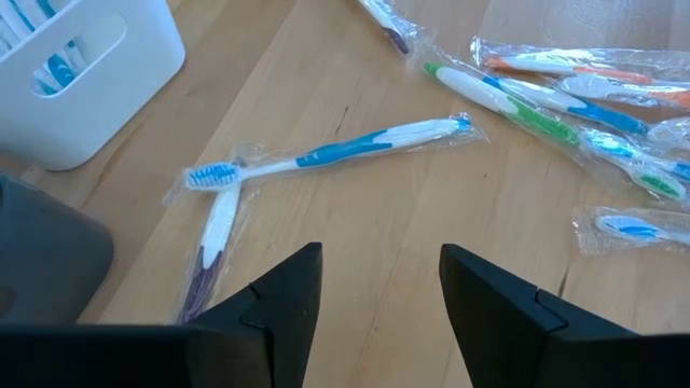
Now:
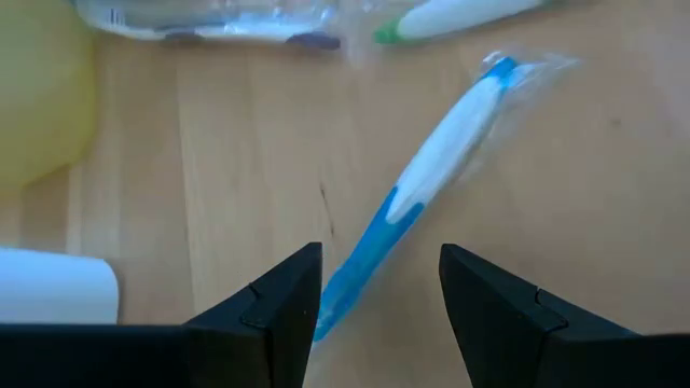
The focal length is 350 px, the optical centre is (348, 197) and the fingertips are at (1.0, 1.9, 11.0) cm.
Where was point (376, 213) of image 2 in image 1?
[368, 134]
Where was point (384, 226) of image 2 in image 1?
[369, 141]
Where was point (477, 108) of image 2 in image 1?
[442, 127]
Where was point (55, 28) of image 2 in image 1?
out of view
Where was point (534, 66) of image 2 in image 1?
[474, 130]
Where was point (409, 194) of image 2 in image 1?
[389, 137]
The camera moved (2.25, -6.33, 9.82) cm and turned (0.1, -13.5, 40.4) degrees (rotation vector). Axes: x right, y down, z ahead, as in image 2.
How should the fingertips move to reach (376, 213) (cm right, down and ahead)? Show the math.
Match in image 1: (368, 134)
Lens distortion: small
Without the rotation = (368, 134) rotated by (-0.1, 13.5, -40.4) degrees = (399, 107)
Parallax in y = 107 - 213 = -106 px
Pixels from centre = 107 - 197 = -90 px
Depth = (focal length * move down - pixels from centre * move ahead) / parallax = (350 * (-6.33) - (-90) * 9.82) / (-106) = (-2215.5 - (-883.8)) / (-106) = -1331.7 / (-106) = 12.6 cm
Right of the camera = (x - centre x) * depth / focal length = (376 - 348) * 12.6 / 350 = 1.0 cm
Down from the camera = (y - centre y) * depth / focal length = (213 - 197) * 12.6 / 350 = 0.6 cm
From the fingertips = (right, down, depth) - fingertips = (1.0, 0.6, 12.6) - (1.0, 1.9, 11.0) = (0.0, -1.3, 1.6) cm
Would closing now pinch that exact spot? no
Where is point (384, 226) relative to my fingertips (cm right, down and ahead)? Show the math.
Match in image 1: (369, 141)
Lens distortion: small
Without the rotation = (369, 141) rotated by (-0.1, 13.5, -40.4) degrees = (404, 111)
Parallax in y = 111 - 226 = -115 px
Pixels from centre = 111 - 197 = -86 px
Depth = (focal length * move down - pixels from centre * move ahead) / parallax = (350 * (-6.33) - (-86) * 9.82) / (-115) = (-2215.5 - (-844.52)) / (-115) = -1370.98 / (-115) = 11.9 cm
Right of the camera = (x - centre x) * depth / focal length = (384 - 348) * 11.9 / 350 = 1.2 cm
Down from the camera = (y - centre y) * depth / focal length = (226 - 197) * 11.9 / 350 = 1.0 cm
From the fingertips = (right, down, depth) - fingertips = (1.2, 1.0, 11.9) - (1.0, 1.9, 11.0) = (0.2, -0.9, 0.9) cm
Would closing now pinch that exact spot? maybe
